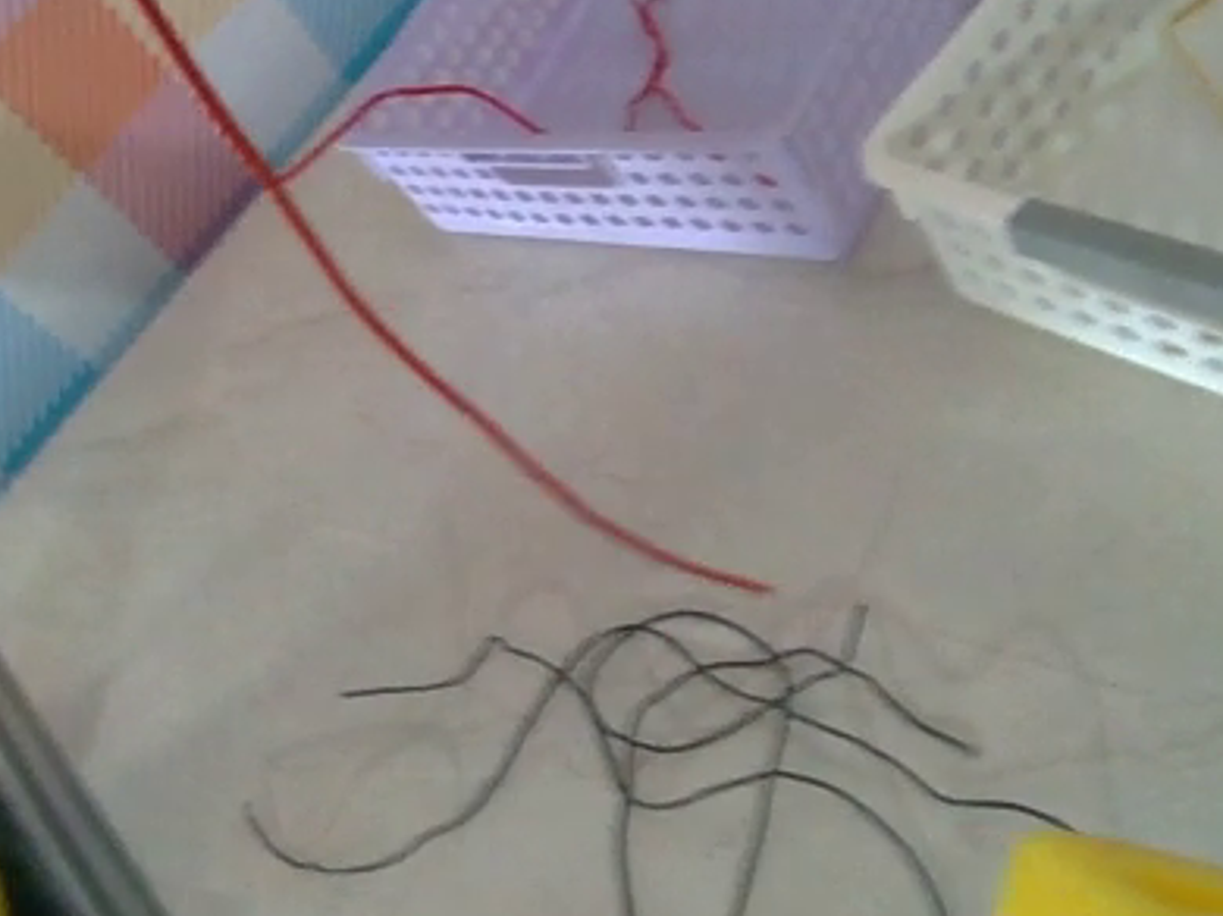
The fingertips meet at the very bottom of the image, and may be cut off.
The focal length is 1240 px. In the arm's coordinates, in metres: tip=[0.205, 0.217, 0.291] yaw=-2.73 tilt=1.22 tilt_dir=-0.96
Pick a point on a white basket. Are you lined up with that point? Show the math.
White basket: pixel (1058, 239)
Going straight down, the gripper lands: below the image
Gap right in the image ≈ 0.077 m
Gap up in the image ≈ 0.231 m
Image right, in the arm's axes = (cos(yaw), sin(yaw)) = (cos(-2.73), sin(-2.73)) = (-0.916, -0.400)
Image up, in the arm's axes = (-sin(yaw), cos(yaw)) = (0.400, -0.916)
Move = gap right * image right + gap up * image up = 0.077 * (-0.916, -0.400) + 0.231 * (0.400, -0.916) = (0.022, -0.242) m
Goal = tip + move = (0.205, 0.217) + (0.022, -0.242) = (0.227, -0.025) m
Distance to move = sqrt(0.022^2 + (-0.242)^2) = 0.243 m
Lined up (within 0.02 m)? 0.243 >= 0.02, so no
